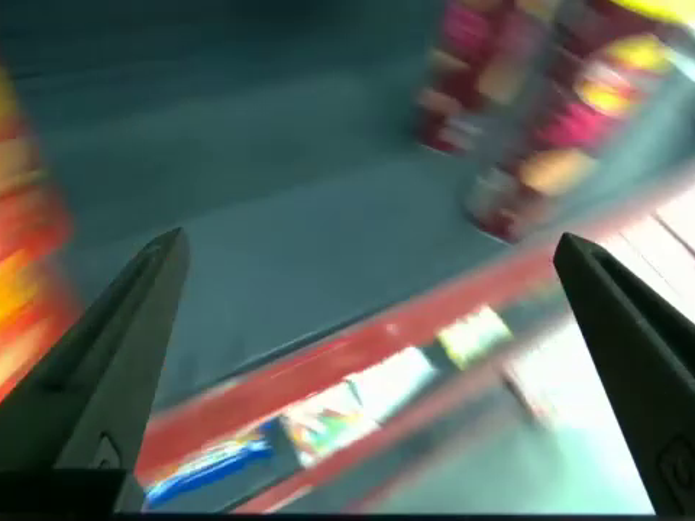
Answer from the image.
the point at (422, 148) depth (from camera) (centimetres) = 47.4
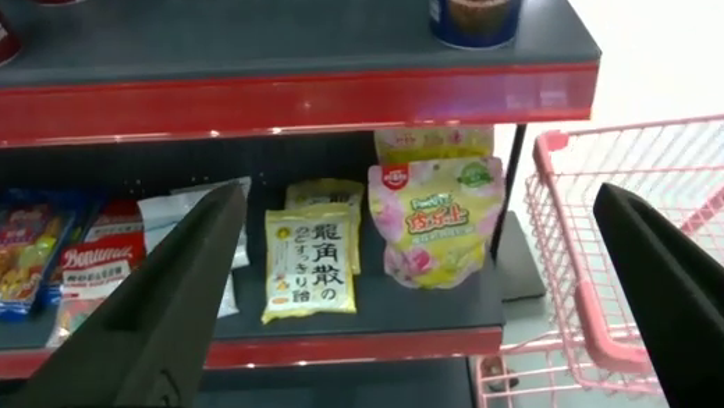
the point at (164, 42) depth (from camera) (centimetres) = 35.1
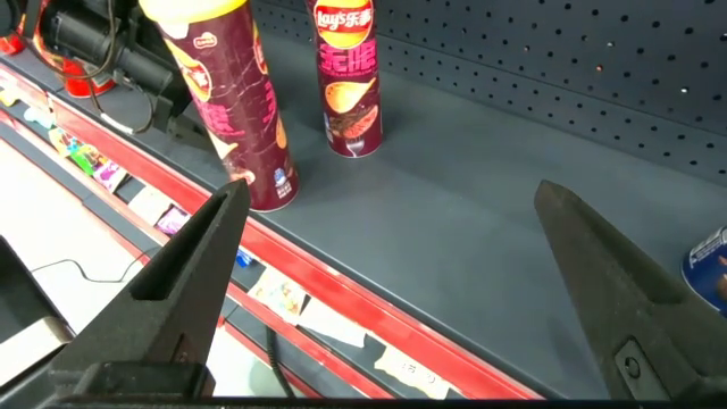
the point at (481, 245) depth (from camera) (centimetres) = 34.5
